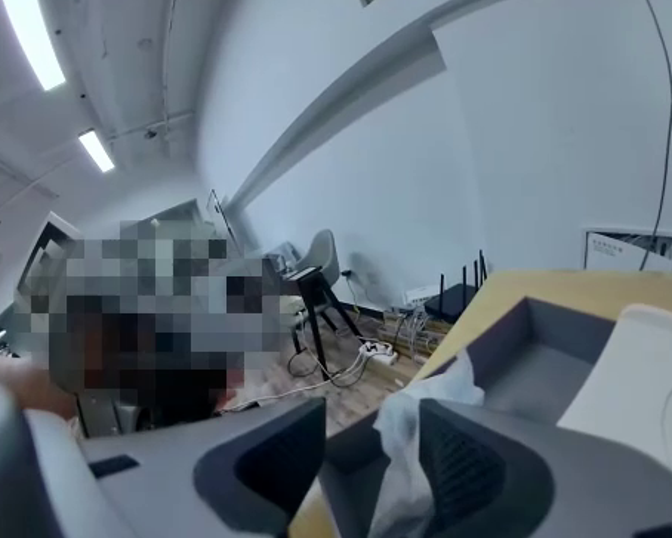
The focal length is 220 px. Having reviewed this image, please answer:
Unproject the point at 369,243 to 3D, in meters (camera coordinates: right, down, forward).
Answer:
(0.212, -0.168, 1.419)

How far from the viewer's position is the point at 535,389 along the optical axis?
0.13 meters

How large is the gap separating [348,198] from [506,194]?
934mm

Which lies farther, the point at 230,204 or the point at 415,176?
the point at 230,204

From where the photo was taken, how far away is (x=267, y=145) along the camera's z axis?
63.39 inches

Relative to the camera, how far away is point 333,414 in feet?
3.44

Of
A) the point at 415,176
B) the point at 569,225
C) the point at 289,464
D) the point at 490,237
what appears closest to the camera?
the point at 289,464

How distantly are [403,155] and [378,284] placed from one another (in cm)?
85.5

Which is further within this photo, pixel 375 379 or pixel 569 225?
pixel 375 379

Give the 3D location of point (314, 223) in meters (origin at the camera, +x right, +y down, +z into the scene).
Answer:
(-0.177, -0.369, 1.827)

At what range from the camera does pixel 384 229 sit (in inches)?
49.77

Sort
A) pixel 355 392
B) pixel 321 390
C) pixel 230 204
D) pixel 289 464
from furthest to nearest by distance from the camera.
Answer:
pixel 230 204
pixel 321 390
pixel 355 392
pixel 289 464

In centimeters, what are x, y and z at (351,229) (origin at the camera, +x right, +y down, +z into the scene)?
(10.2, -26.6, 150.0)

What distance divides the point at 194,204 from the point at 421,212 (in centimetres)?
447.4

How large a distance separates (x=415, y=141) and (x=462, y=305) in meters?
0.72

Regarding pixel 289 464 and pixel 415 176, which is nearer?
pixel 289 464

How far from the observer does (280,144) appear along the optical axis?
1.56 m

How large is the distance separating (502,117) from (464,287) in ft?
2.15

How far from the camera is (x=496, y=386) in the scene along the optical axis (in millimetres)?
155

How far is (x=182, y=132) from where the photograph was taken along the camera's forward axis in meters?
3.27

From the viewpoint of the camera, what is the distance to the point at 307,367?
1.49 m

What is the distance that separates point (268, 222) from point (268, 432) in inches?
107.29

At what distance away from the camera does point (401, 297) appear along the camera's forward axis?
1.39 meters
